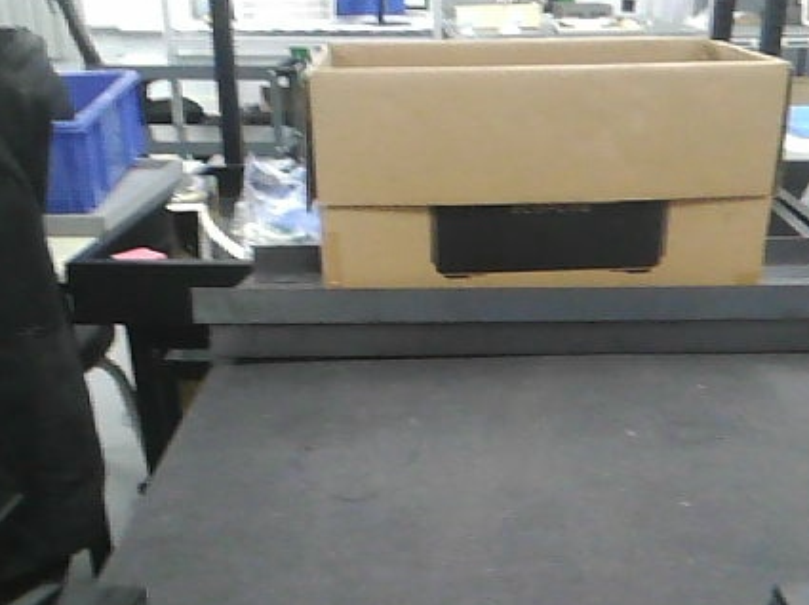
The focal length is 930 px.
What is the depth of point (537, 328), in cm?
94.2
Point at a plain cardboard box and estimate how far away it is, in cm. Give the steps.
Pixel: (579, 124)
Opposite edges: (315, 164), (776, 160)
Apparent size = √((776 - 315)² + (164 - 160)²) = 461 px
Real size ≈ 44.3 cm
Distance = focal length · real size / apparent size = 930 · 44.3 / 461 = 89.4 cm
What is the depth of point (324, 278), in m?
0.93
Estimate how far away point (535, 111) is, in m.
0.86
